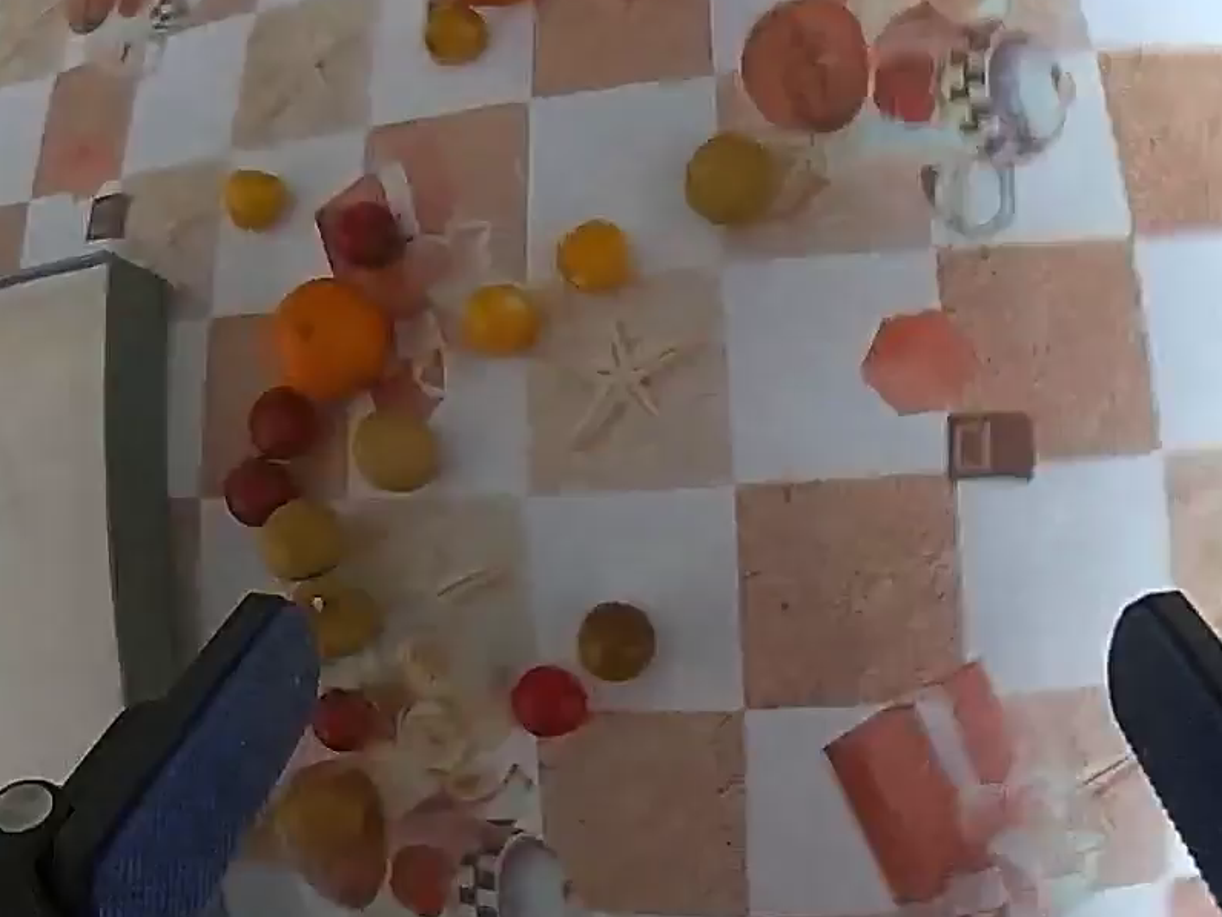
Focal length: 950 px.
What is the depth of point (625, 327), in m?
0.289
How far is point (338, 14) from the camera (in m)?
0.337
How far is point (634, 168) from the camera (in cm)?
30.0
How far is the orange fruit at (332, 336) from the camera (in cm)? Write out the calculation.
Real size ~ 3.8 cm
Edges: (332, 278), (332, 400)
Apparent size = 400 - 278 = 122 px
Distance from the camera = focal length * real size / apparent size = 950 * 3.8 / 122 = 29.6 cm
